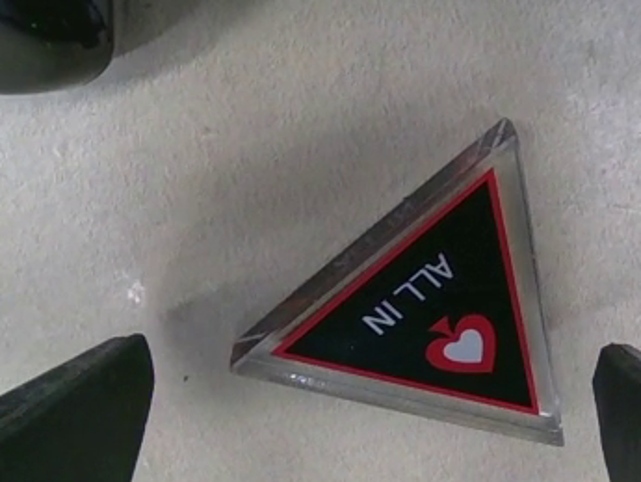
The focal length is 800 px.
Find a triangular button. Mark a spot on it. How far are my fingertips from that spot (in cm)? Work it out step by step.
Where the fingertips would meet: pixel (371, 356), depth ≈ 14.8 cm
Triangular button: pixel (404, 332), depth ≈ 15.6 cm
Forward = object depth − fingertip depth = 15.6 − 14.8 = 0.8 cm
Right of the fingertips ≈ 0.6 cm
Down from the fingertips ≈ -0.3 cm
Distance = √(forward² + right² + down²) = √(0.8² + 0.6² + (-0.3)²) = 1.0 cm
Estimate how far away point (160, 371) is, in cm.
16.5
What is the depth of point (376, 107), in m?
0.142
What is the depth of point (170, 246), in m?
0.152
